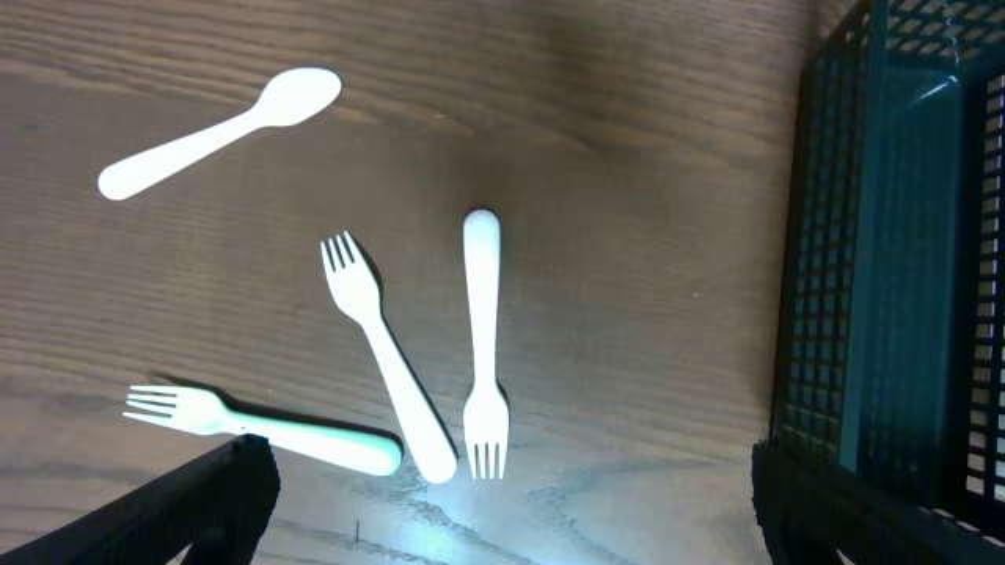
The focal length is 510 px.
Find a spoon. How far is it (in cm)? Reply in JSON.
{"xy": [302, 91], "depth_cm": 31.8}
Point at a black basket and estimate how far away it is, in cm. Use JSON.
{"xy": [888, 369], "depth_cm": 30.5}
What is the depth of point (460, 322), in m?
0.309
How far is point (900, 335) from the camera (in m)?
0.307
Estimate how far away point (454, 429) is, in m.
0.303
